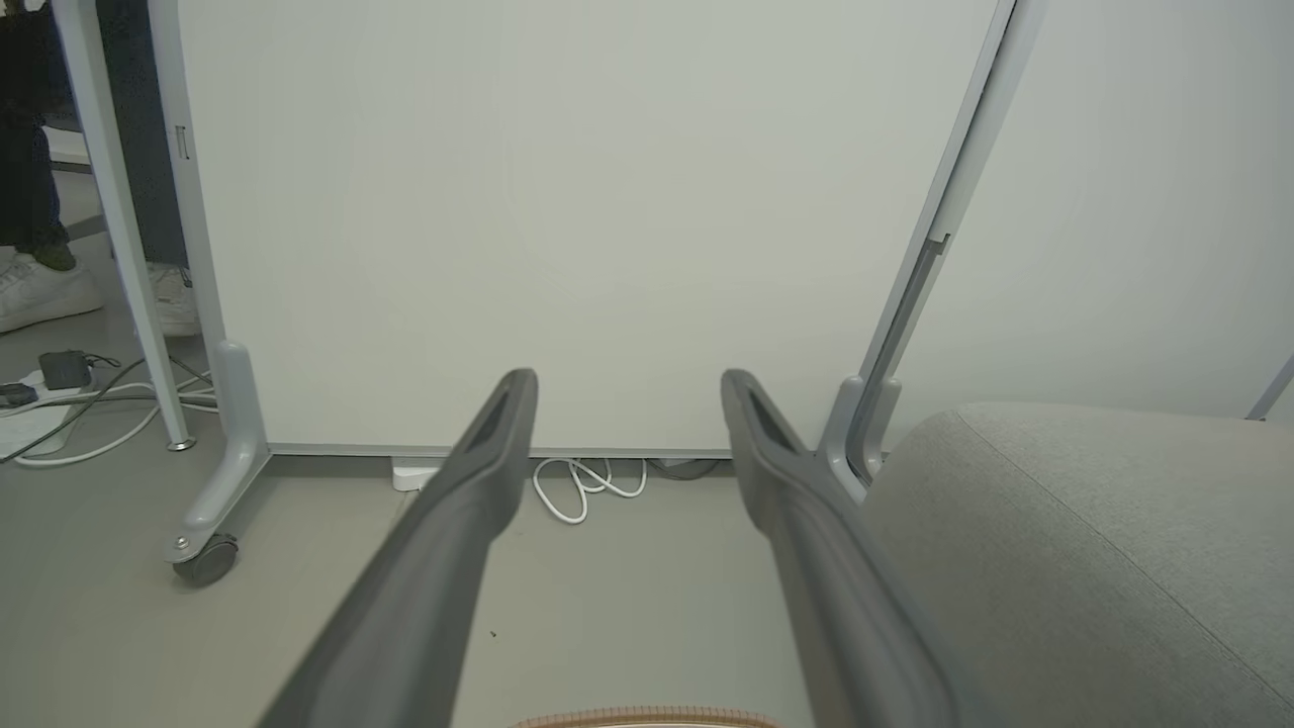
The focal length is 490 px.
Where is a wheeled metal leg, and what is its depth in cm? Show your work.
Position in the image: (195, 544)
Endpoints: (196, 582), (251, 367)
Span in the image = √((251 - 196)² + (582 - 367)²) = 222 px
True span ≈ 27.5 cm
Depth = focal length × true span / span in the image = 490 × 27.5 / 222 = 60.7 cm
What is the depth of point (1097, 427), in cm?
53.9
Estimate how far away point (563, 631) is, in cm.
60.6
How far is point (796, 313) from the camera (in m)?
0.777
